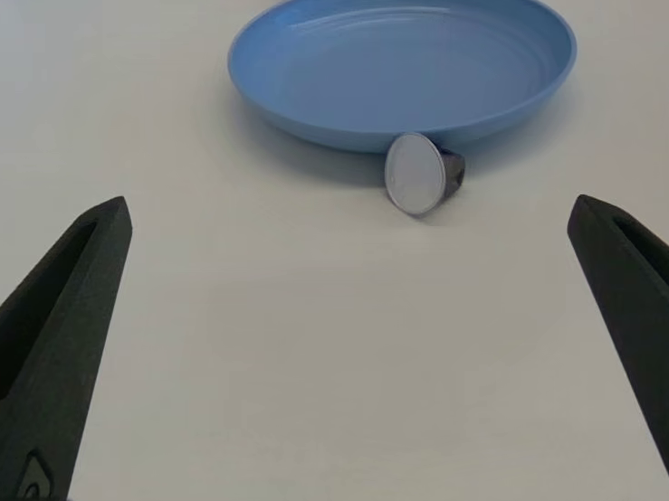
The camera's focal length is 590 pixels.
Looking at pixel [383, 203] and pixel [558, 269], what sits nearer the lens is pixel [558, 269].
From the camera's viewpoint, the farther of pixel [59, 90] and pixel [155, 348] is pixel [59, 90].
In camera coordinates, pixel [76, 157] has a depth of 0.334 metres.
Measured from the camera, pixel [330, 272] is 0.252 metres away.
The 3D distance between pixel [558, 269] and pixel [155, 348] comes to 0.166 metres.
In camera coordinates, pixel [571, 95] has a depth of 0.339 metres.
